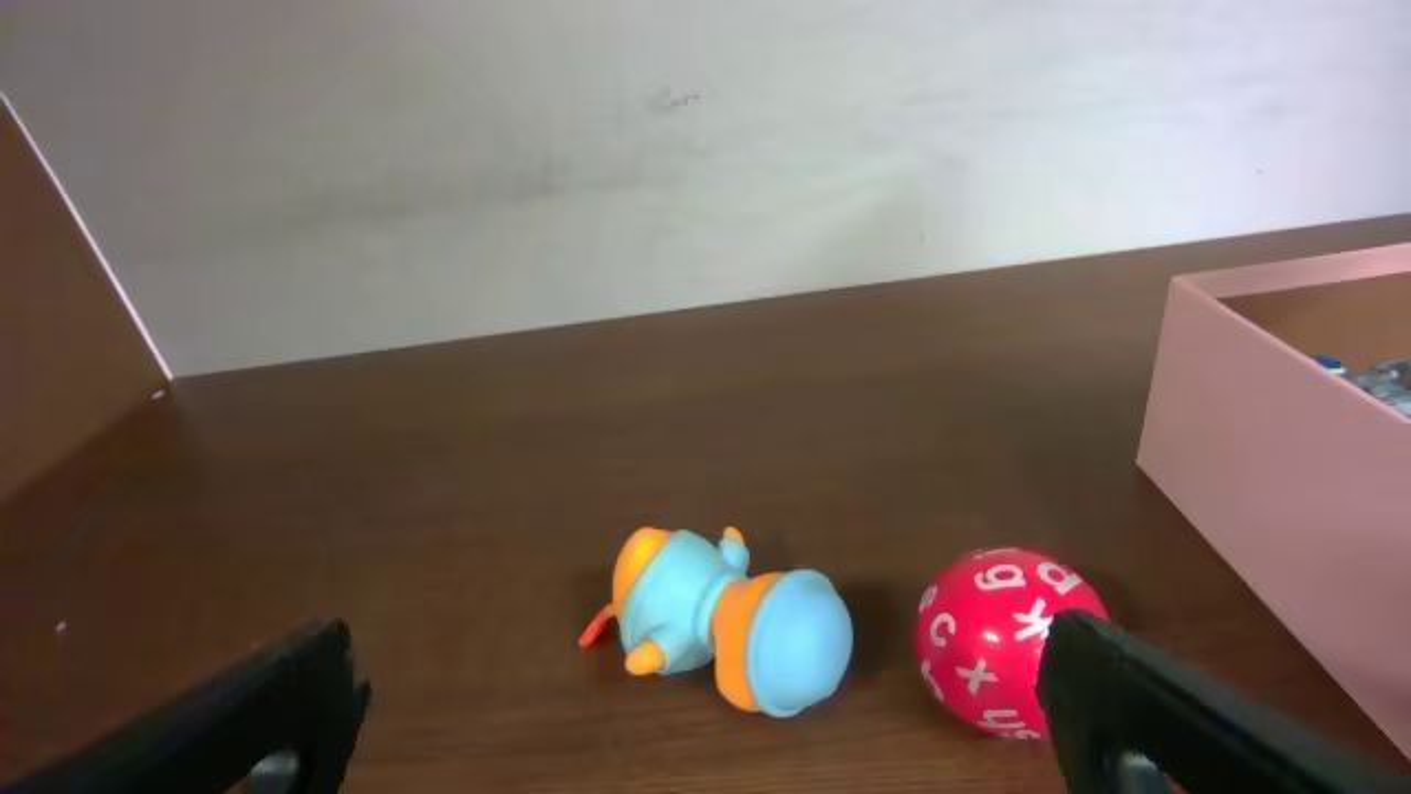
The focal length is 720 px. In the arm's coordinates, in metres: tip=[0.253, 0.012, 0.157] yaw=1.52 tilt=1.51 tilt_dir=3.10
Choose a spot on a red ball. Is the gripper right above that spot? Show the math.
Red ball: pixel (993, 603)
Spot straight below the gripper: below the image
Gap right in the image ≈ 0.078 m
Gap up in the image ≈ 0.103 m
Image right, in the arm's axes = (cos(yaw), sin(yaw)) = (cos(1.52), sin(1.52)) = (0.051, 0.999)
Image up, in the arm's axes = (-sin(yaw), cos(yaw)) = (-0.999, 0.051)
Move = gap right · image right + gap up · image up = 0.078 · (0.051, 0.999) + 0.103 · (-0.999, 0.051) = (-0.099, 0.083) m
Goal = tip + move = (0.253, 0.012) + (-0.099, 0.083) = (0.154, 0.095) m
Length of the move = √((-0.099)² + 0.083²) = 0.129 m
Lined up (within 0.02 m)? 0.129 ≥ 0.02, so no
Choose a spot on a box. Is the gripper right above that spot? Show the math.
Box: pixel (1275, 448)
Spot straight below the gripper: below the image
Gap right in the image ≈ 0.196 m
Gap up in the image ≈ 0.152 m
Image right, in the arm's axes = (cos(yaw), sin(yaw)) = (cos(1.52), sin(1.52)) = (0.051, 0.999)
Image up, in the arm's axes = (-sin(yaw), cos(yaw)) = (-0.999, 0.051)
Move = gap right · image right + gap up · image up = 0.196 · (0.051, 0.999) + 0.152 · (-0.999, 0.051) = (-0.142, 0.204) m
Goal = tip + move = (0.253, 0.012) + (-0.142, 0.204) = (0.111, 0.216) m
Length of the move = √((-0.142)² + 0.204²) = 0.249 m
Lined up (within 0.02 m)? 0.249 ≥ 0.02, so no
